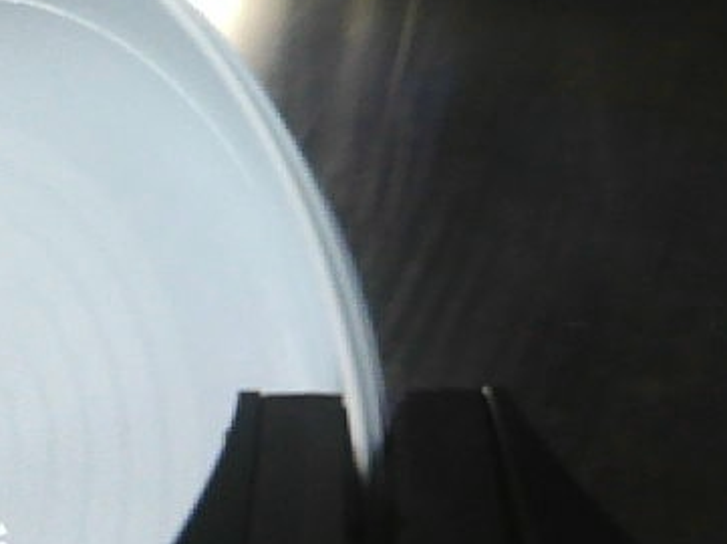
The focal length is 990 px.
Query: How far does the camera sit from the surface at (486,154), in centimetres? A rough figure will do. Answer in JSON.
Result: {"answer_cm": 34}
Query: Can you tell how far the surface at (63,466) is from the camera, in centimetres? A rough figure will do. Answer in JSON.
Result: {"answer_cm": 16}
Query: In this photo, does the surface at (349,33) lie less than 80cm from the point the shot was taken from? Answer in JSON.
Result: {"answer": true}
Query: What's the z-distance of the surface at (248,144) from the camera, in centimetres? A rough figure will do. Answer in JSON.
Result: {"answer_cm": 13}
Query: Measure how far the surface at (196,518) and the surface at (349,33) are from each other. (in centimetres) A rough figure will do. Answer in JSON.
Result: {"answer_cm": 30}
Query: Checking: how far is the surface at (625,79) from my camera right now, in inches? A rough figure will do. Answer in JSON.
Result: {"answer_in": 14}
